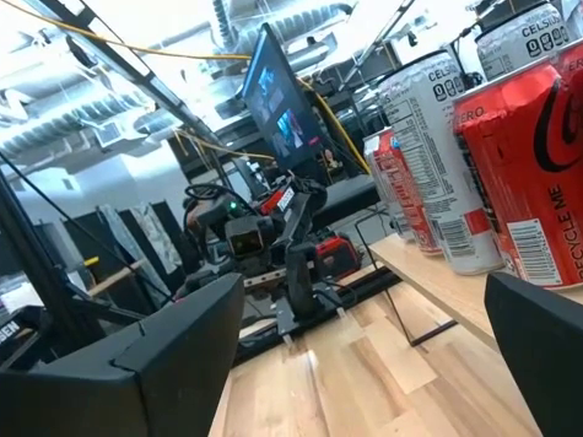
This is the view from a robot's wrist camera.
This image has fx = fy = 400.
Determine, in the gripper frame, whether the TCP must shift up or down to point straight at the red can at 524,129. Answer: It's up in the gripper's frame.
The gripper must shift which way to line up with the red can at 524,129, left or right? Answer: Going by the photo, right.
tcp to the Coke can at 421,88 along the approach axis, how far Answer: 16.4 centimeters forward.
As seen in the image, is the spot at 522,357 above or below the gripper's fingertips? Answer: In the image, the spot at 522,357 is below the gripper's fingertips.
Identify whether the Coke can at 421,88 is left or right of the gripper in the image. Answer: The answer is right.
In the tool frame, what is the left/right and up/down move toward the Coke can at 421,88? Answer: Move 4.5 centimeters right and 4.4 centimeters up.
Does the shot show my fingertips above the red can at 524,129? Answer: No.
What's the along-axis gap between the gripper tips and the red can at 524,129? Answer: Roughly 10.1 centimeters.
